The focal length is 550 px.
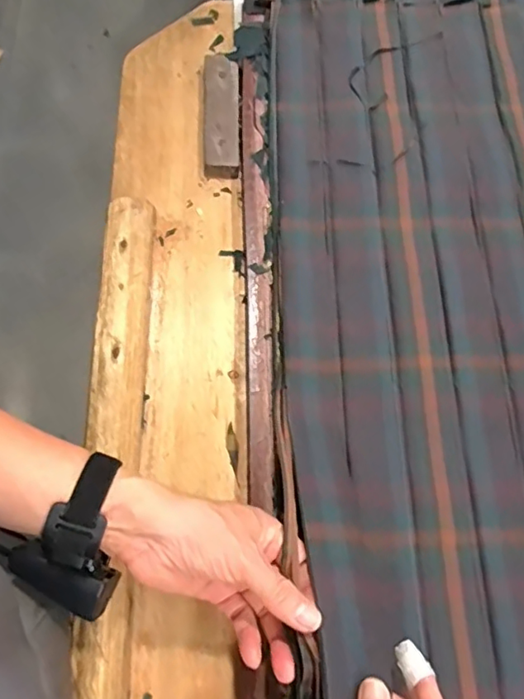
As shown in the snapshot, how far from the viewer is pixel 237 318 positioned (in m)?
0.522

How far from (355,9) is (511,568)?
59.7cm

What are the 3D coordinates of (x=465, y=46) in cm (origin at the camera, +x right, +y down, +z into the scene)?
(22.9, -34.0, 61.3)

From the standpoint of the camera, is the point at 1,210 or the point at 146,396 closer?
the point at 146,396

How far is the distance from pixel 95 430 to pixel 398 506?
0.257 meters

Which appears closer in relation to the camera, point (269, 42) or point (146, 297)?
point (146, 297)

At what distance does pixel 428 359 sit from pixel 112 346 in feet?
0.916

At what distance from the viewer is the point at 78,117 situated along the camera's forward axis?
1633 millimetres

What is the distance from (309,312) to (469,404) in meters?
0.159

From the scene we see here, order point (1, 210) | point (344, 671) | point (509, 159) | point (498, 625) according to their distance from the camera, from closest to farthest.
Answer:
point (344, 671)
point (498, 625)
point (509, 159)
point (1, 210)

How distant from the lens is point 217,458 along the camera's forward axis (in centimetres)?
47.7

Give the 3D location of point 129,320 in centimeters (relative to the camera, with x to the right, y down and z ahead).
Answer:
(-11.8, -2.6, 48.7)

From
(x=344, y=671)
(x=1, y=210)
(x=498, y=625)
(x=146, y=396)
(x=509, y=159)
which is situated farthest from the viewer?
(x=1, y=210)

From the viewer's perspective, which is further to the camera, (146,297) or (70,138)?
(70,138)

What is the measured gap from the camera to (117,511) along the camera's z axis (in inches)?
13.41

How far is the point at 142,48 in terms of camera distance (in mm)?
642

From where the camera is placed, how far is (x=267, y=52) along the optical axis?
0.605 metres

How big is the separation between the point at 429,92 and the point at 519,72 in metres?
0.116

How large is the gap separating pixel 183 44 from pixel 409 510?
57.1cm

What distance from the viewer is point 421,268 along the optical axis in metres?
0.509

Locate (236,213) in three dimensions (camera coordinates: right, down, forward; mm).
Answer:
(-26, -140, 561)

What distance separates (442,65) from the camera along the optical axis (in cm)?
60.1

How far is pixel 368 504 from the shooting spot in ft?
1.429
